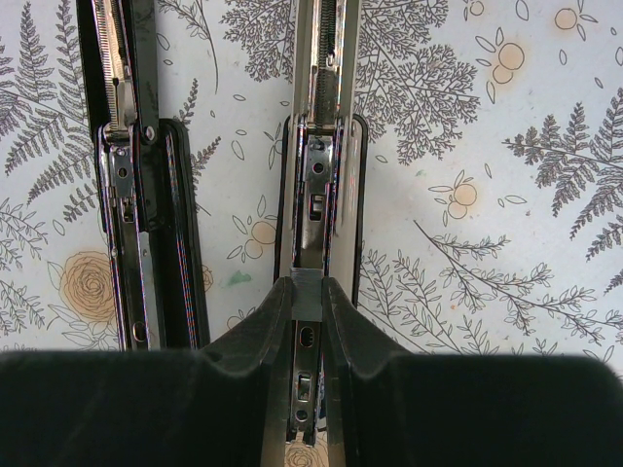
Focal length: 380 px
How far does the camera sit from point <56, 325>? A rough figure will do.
The z-distance from the camera to point <56, 325> is 21 cm.
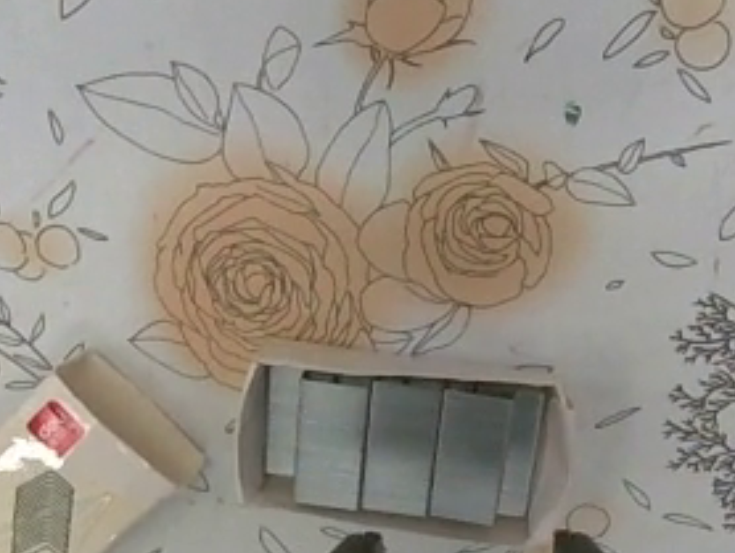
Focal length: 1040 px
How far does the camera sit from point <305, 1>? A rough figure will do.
The z-distance from the camera to point <305, 1> is 18 cm.
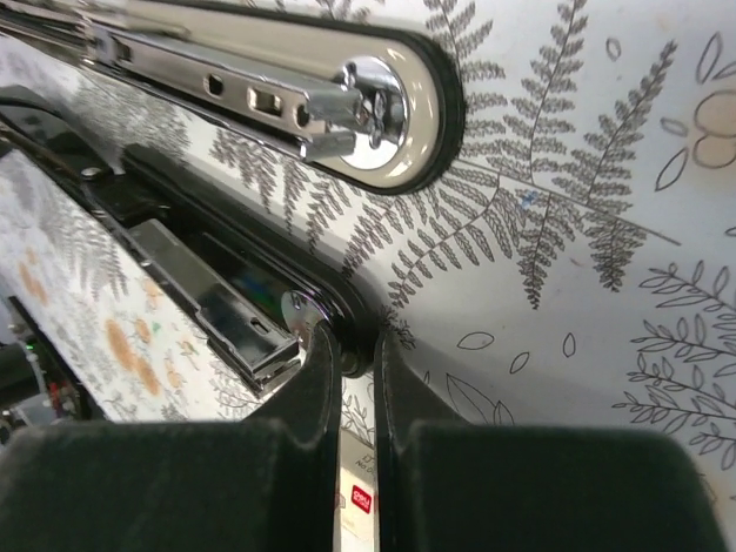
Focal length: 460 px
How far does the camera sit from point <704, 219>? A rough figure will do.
The z-distance from the camera to point <704, 219> is 9 cm.
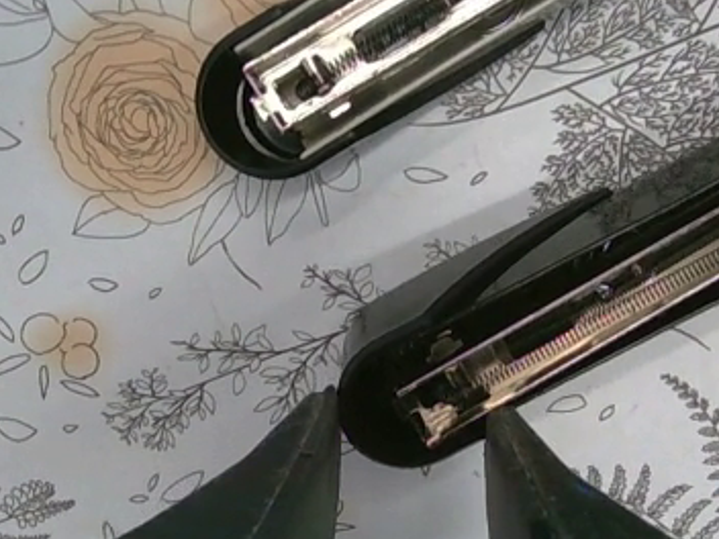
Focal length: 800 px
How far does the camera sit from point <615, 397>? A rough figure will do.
The z-distance from the camera to point <615, 397> is 17 cm.
